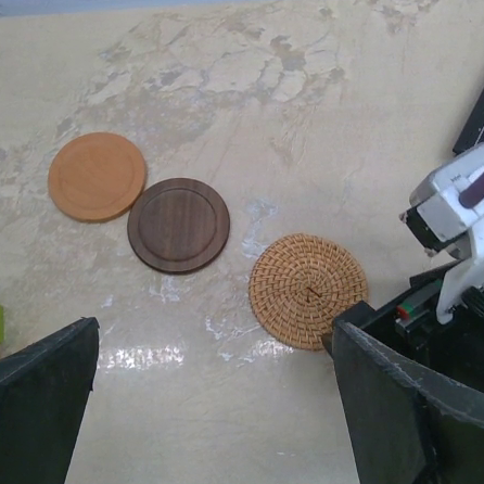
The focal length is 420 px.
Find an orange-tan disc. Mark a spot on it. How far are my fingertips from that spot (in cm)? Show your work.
Where the fingertips would meet: pixel (214, 330), depth ~ 14.8 cm
Orange-tan disc: pixel (97, 175), depth ~ 38.5 cm
Ahead = object depth - fingertip depth = 38.5 - 14.8 = 23.7 cm
Right of the fingertips ~ -12.0 cm
Down from the fingertips ~ -10.2 cm
Distance = sqrt(ahead**2 + right**2 + down**2) = sqrt(23.7**2 + (-12.0)**2 + (-10.2)**2) = 28.5 cm
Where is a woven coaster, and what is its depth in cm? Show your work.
Pixel: (307, 279)
Edges: (267, 329), (339, 247)
Span in the image = sqrt((339 - 267)**2 + (329 - 247)**2) = 109 px
True span ~ 9.4 cm
Distance from the camera = focal length * true span / span in the image = 420 * 9.4 / 109 = 36.2 cm
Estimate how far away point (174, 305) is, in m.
0.356
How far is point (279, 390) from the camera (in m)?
0.335
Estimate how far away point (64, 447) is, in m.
0.117
